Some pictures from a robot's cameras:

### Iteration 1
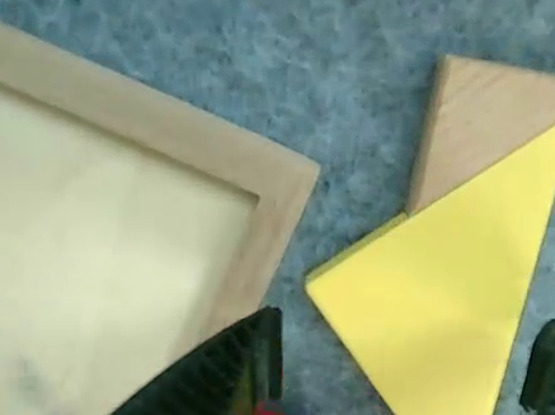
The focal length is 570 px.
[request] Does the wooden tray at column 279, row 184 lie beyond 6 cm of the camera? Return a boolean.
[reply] True

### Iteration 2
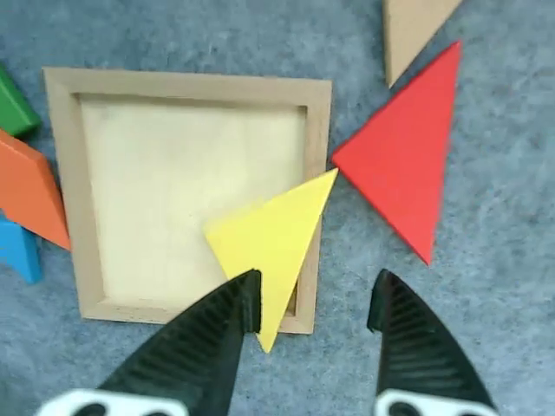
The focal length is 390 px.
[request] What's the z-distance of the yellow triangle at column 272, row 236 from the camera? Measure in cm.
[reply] 17.6 cm
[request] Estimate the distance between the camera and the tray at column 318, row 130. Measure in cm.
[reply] 16.9 cm
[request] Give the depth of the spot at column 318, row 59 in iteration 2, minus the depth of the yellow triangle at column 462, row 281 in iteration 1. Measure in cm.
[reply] 3.7 cm
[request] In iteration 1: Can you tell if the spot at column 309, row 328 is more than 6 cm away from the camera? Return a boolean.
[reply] True
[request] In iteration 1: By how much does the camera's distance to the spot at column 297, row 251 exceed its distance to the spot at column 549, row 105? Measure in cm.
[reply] 2.1 cm
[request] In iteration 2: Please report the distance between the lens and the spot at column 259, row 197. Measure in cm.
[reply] 18.3 cm
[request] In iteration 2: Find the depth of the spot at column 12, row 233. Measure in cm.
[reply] 19.4 cm
